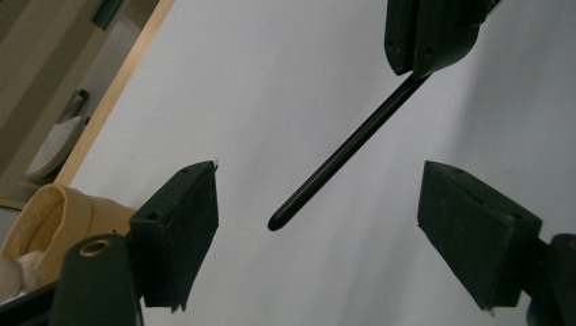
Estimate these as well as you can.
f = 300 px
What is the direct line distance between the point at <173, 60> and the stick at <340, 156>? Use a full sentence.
The vector from the point at <173, 60> to the stick at <340, 156> has a length of 32.3 cm.
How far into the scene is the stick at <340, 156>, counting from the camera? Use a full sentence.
The camera is separated from the stick at <340, 156> by 10.8 cm.
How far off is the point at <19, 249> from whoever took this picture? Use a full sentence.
The point at <19, 249> has a depth from the camera of 22.5 cm.
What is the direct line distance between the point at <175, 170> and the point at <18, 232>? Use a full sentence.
The estimated distance from the point at <18, 232> to the point at <175, 170> is 12.5 cm.
